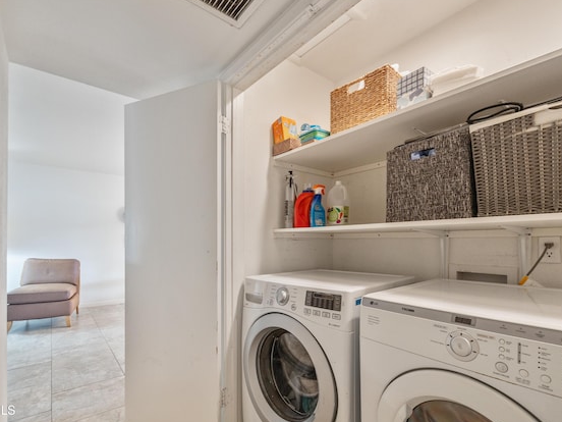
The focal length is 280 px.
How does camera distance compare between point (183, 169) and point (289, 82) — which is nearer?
point (183, 169)

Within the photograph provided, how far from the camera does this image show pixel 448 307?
2.88 feet

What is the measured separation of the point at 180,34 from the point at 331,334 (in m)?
1.48

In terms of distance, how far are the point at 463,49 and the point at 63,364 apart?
405 centimetres

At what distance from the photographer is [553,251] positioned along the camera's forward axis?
1210mm

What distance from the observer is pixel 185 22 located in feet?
3.95

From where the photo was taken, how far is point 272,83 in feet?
5.89

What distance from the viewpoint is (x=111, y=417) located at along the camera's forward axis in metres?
1.86

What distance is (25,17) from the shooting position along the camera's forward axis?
3.70 ft

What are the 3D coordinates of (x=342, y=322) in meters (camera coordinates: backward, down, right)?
(-1.08, 0.43, 0.24)

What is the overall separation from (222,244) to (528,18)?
182cm

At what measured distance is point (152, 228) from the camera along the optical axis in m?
1.63

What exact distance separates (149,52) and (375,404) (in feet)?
6.01

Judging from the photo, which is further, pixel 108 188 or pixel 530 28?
pixel 108 188

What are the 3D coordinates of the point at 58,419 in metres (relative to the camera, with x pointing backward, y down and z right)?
(-1.80, 1.42, -1.52)

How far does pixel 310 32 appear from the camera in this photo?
1.15 m

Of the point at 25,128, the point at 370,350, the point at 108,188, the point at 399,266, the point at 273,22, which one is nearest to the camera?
the point at 370,350

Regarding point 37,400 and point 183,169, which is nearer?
point 183,169

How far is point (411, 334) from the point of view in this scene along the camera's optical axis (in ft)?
2.92

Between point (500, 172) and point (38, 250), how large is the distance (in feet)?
20.0

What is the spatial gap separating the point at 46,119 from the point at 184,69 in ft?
7.65

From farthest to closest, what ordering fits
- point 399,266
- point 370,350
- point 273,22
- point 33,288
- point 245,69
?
1. point 33,288
2. point 399,266
3. point 245,69
4. point 273,22
5. point 370,350

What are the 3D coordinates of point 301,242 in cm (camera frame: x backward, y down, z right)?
(-189, 21, 14)
